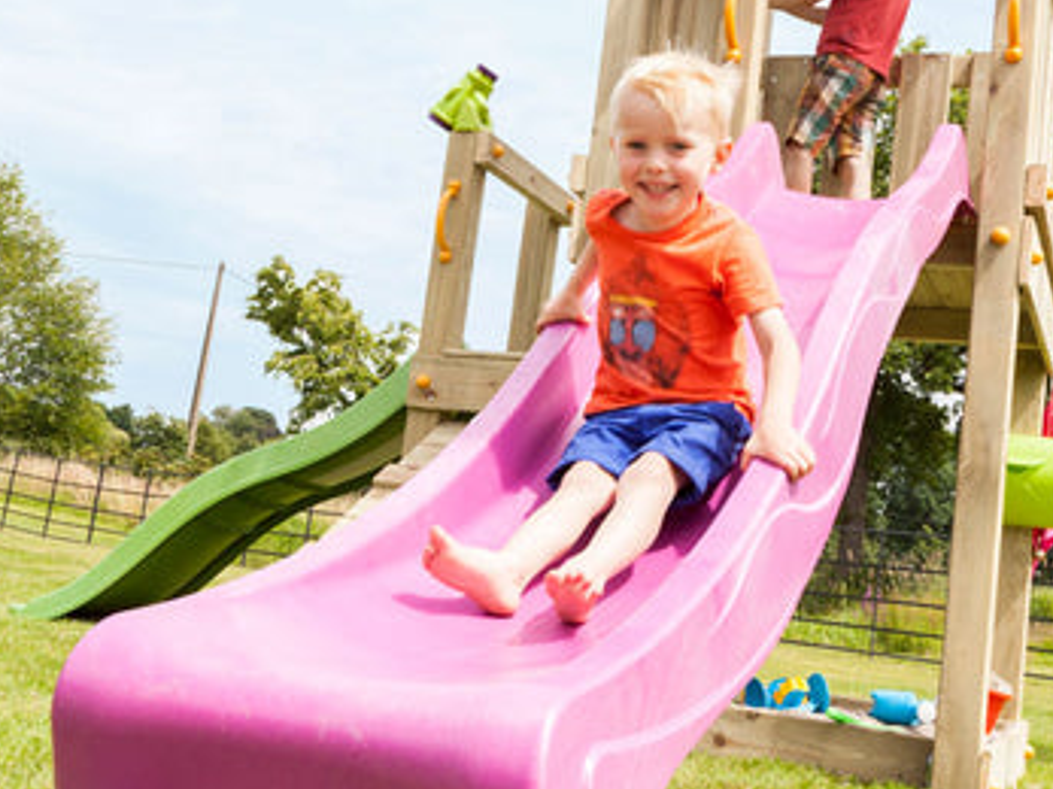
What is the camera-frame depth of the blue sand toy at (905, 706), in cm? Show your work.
Edge pixels: (868, 706), (935, 712)
Physical size across the view: about 29.5 cm
Size in pixels = sqrt((935 - 868)^2 + (712 - 706)^2) = 67 px
Focal length: about 1350 px
Distance from the camera = focal length * physical size / size in pixels = 1350 * 29.5 / 67 = 594.4 cm
